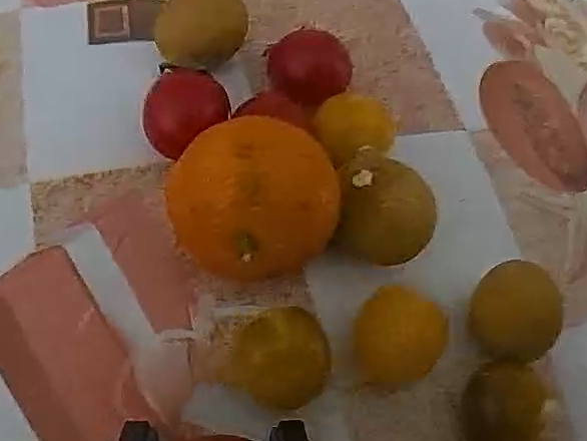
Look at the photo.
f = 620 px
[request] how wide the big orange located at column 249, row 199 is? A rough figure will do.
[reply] 36 mm
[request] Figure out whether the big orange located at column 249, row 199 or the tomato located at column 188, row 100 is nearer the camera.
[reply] The big orange
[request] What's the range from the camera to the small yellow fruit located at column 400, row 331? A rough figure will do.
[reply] 130 mm
